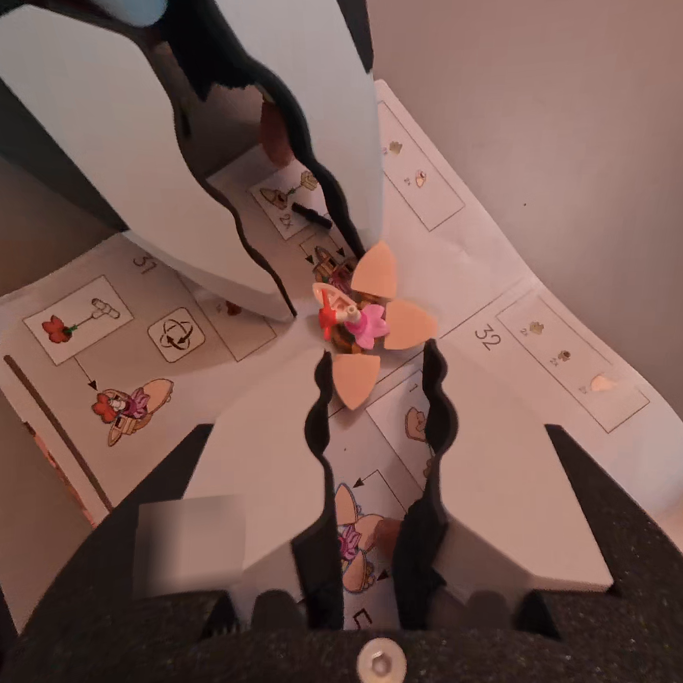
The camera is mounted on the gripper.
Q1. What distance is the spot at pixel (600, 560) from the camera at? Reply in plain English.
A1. I'd estimate 57 mm.

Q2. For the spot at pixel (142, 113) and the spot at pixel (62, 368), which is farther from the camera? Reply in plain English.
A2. The spot at pixel (62, 368) is further away.

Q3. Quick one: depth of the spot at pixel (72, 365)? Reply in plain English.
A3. 160 mm.

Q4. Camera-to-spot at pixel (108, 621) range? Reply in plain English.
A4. I'd say 57 mm.

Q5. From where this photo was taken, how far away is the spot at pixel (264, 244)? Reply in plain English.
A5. Roughly 164 mm from the viewpoint.

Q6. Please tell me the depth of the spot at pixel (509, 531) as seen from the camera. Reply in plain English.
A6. Depth: 64 mm.

